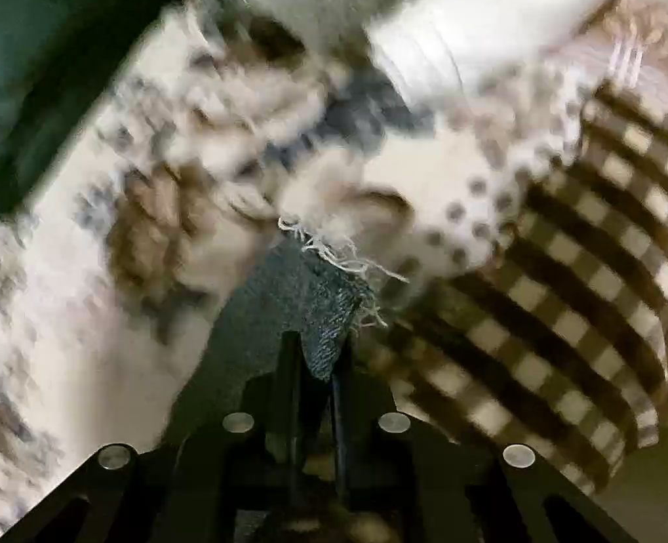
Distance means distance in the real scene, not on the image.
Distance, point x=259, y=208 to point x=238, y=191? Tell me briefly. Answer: From point x=259, y=208 to point x=238, y=191 it is 2.2 cm.
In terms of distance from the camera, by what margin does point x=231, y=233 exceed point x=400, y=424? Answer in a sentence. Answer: Seen from the camera, point x=231, y=233 lies further off than point x=400, y=424 by about 15.9 cm.
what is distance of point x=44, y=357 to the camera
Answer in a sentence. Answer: In this image, the depth of point x=44, y=357 is roughly 28.3 cm.
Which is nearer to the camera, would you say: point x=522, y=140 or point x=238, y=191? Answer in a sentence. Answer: In this photo, of point x=522, y=140 and point x=238, y=191, the one closer to the camera is point x=522, y=140.
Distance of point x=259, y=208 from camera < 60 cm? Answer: yes
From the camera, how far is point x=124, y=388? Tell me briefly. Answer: Measured from the camera, point x=124, y=388 is 23.4 cm away.
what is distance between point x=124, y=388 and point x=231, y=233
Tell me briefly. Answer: The distance separating point x=124, y=388 and point x=231, y=233 is roughly 13.1 cm.
